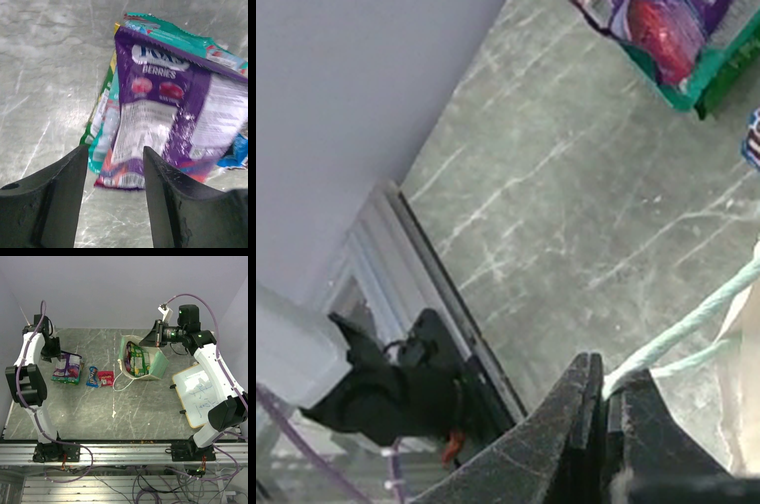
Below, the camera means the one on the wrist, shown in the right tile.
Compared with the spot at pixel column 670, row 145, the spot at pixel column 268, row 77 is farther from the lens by 19.9 cm.
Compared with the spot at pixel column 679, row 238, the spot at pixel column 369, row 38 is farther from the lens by 23.5 cm.
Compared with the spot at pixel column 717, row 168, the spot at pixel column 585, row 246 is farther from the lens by 9.3 cm.
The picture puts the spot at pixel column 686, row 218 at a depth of 55.7 cm.
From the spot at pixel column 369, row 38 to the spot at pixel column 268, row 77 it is 10.0 cm.
